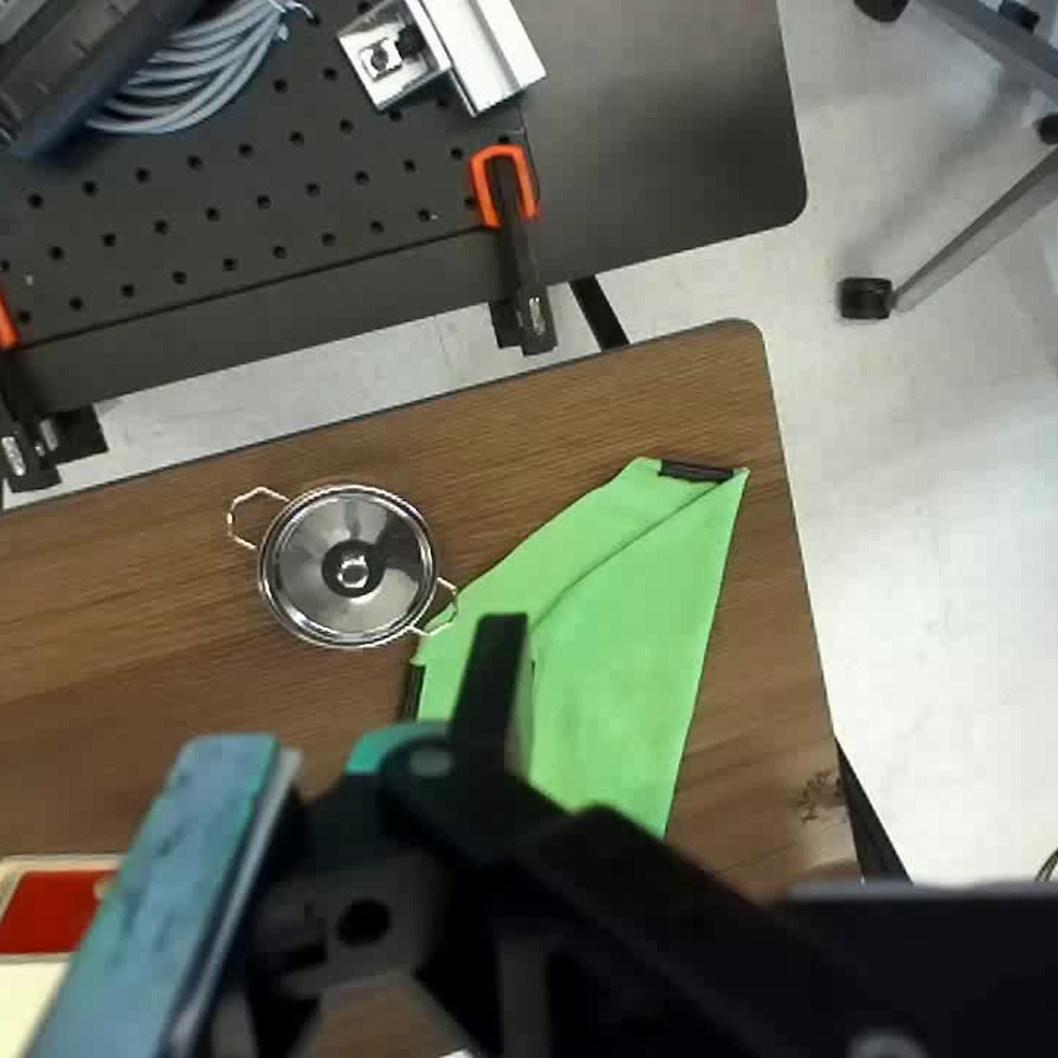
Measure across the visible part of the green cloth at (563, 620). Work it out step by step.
True size ~ 16.2 cm
Endpoints: (459, 596), (704, 653)
Apparent size = sqrt((704 - 459)**2 + (653 - 596)**2) = 252 px
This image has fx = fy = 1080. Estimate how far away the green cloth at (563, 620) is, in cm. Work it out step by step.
Distance = focal length * true size / apparent size = 1080 * 16.2 / 252 = 69.4 cm
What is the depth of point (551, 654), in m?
0.689
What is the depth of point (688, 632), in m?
0.702
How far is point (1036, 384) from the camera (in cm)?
147.2
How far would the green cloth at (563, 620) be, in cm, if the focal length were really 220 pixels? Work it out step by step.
Distance = focal length * true size / apparent size = 220 * 16.2 / 252 = 14.1 cm
